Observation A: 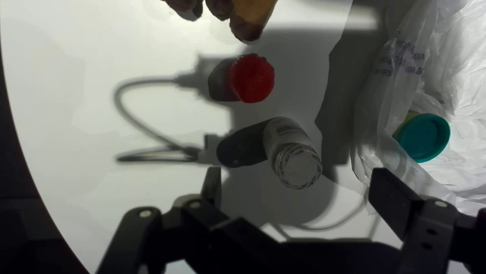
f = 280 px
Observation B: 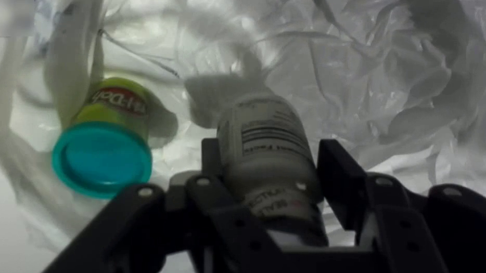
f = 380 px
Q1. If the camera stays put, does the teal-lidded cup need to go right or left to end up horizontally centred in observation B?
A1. Right

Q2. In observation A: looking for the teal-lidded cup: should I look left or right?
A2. Right

